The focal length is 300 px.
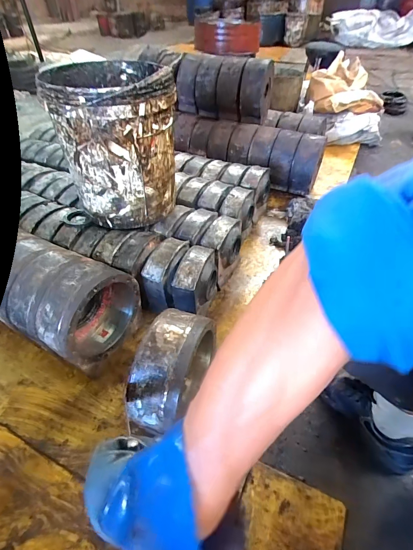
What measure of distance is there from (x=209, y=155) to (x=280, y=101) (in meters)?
0.710

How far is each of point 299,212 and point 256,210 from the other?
164mm

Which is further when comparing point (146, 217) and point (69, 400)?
point (146, 217)

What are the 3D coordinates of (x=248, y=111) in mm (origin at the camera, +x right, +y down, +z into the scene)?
(173, -668, 1245)

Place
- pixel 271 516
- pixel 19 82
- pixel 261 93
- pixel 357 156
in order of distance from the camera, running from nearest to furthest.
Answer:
pixel 271 516
pixel 261 93
pixel 357 156
pixel 19 82

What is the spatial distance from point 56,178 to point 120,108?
0.520 meters

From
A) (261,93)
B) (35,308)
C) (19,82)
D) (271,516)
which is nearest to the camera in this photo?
(271,516)

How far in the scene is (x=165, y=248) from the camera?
77.8 centimetres

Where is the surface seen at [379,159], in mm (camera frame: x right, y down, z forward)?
(850, -568, 1492)

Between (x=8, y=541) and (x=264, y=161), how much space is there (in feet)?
4.242

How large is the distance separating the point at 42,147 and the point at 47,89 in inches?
25.94

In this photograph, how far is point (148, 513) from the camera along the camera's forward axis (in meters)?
0.233

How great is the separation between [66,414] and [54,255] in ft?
1.146

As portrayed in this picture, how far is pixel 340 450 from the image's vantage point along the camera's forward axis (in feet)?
2.009

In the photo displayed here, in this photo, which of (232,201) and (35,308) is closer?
(35,308)

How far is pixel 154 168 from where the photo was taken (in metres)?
0.738

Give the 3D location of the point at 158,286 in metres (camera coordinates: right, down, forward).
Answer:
(-0.117, 0.029, 0.748)

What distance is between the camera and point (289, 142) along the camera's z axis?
1.202m

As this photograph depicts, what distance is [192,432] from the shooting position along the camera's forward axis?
22.3cm

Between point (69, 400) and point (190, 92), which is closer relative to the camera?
point (69, 400)

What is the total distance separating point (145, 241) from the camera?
2.658 feet

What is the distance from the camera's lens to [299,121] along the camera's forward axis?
4.415 feet

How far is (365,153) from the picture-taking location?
159.5 cm
